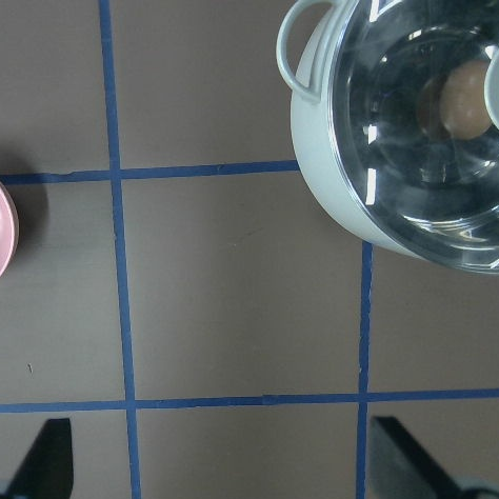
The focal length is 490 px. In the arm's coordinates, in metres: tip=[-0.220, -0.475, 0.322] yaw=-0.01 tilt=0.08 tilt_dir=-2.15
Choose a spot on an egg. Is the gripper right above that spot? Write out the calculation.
Egg: pixel (463, 113)
Spot straight below the gripper: (206, 256)
Offset right in the picture ≈ 0.202 m
Offset up in the picture ≈ 0.126 m
Picture right, in the arm's axes = (cos(yaw), sin(yaw)) = (cos(-0.01), sin(-0.01)) = (1.000, -0.010)
Picture up, in the arm's axes = (-sin(yaw), cos(yaw)) = (0.010, 1.000)
Move = offset right × picture right + offset up × picture up = 0.202 × (1.000, -0.010) + 0.126 × (0.010, 1.000) = (0.203, 0.124) m
New position = tip + move = (-0.220, -0.475) + (0.203, 0.124) = (-0.017, -0.351) m
Length of the move = √(0.203² + 0.124²) = 0.238 m
Lined up (within 0.02 m)? 0.238 ≥ 0.02, so no
